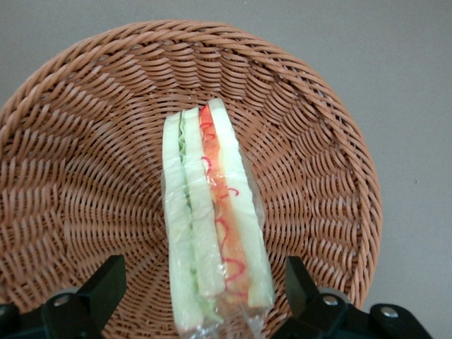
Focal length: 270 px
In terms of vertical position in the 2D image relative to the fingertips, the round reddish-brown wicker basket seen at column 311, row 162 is further up.
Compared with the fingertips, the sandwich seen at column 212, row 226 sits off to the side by 0.004 m right.
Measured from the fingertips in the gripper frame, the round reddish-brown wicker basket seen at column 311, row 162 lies 0.082 m right, 0.049 m up and 0.074 m forward.
